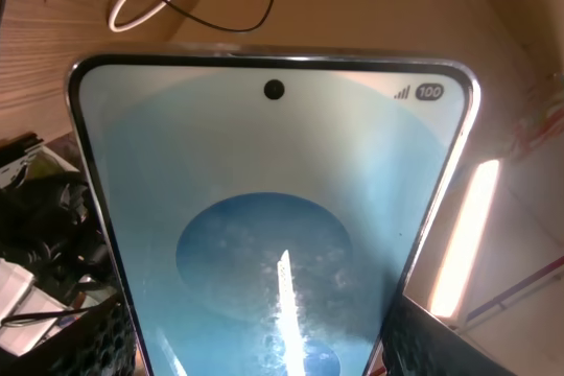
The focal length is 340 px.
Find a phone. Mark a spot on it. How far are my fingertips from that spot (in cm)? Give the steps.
Where the fingertips would meet: pixel (257, 308), depth ≈ 9.5 cm
Phone: pixel (271, 160), depth ≈ 7.0 cm
Ahead = object depth - fingertip depth = 7.0 - 9.5 = -2.5 cm
Right of the fingertips ≈ 0.3 cm
Down from the fingertips ≈ -4.0 cm
Total distance = √(ahead² + right² + down²) = √((-2.5)² + 0.3² + (-4.0)²) = 4.7 cm
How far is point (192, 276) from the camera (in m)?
0.085
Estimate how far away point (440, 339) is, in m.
0.066
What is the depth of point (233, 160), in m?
0.069
